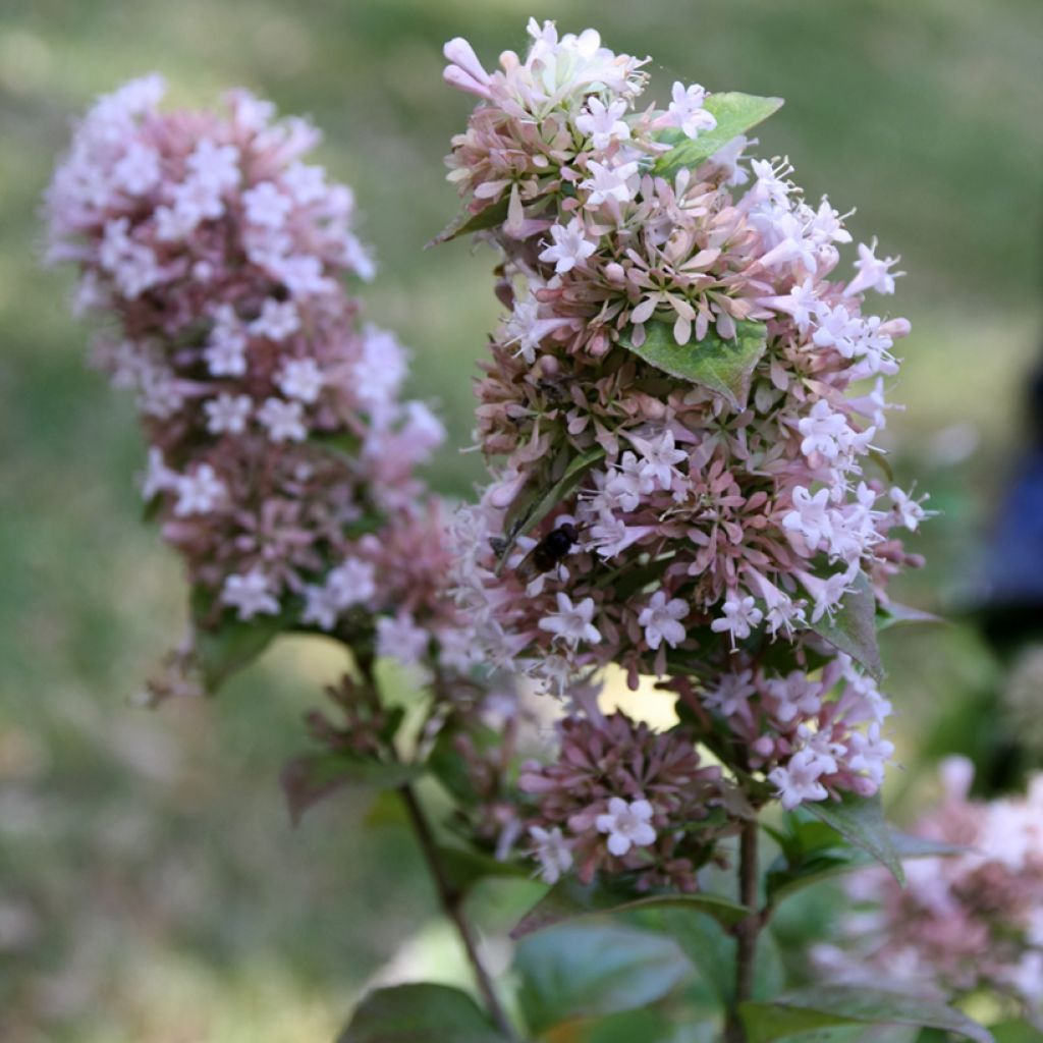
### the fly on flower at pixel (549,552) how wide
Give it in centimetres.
About 0.5 centimeters

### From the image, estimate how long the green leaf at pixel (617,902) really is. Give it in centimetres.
About 3.9 centimeters

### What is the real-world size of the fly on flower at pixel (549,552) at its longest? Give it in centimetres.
About 1.3 centimeters

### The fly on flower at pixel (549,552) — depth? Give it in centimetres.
About 36.7 centimeters

